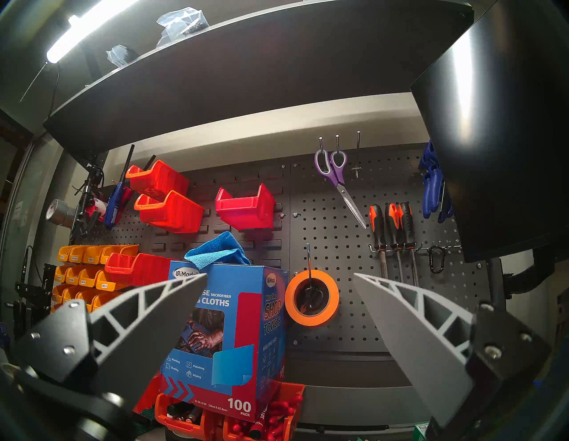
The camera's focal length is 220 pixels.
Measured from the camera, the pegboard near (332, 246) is 52 cm away.
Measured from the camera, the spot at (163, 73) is 54 cm away.
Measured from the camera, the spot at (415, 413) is 33 cm away.
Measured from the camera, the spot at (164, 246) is 64 cm away.
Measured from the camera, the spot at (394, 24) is 40 cm away.
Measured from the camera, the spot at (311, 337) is 46 cm away.
